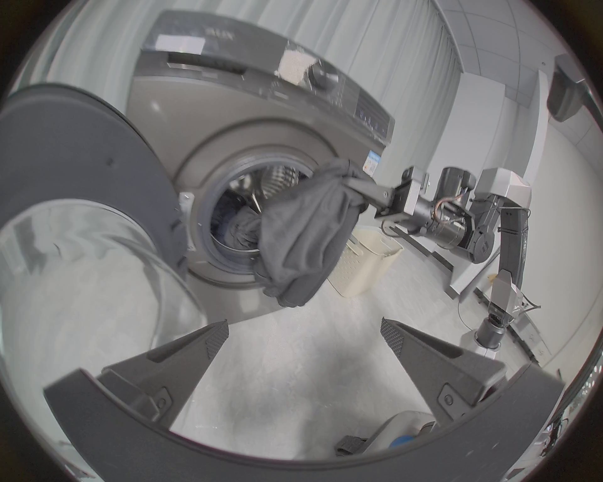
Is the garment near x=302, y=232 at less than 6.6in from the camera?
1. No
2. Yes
1
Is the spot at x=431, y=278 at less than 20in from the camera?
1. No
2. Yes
1
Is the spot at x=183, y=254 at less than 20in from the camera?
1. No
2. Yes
2
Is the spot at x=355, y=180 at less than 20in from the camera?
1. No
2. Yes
2
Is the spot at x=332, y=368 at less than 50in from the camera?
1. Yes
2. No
1
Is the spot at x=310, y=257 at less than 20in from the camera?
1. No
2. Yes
2
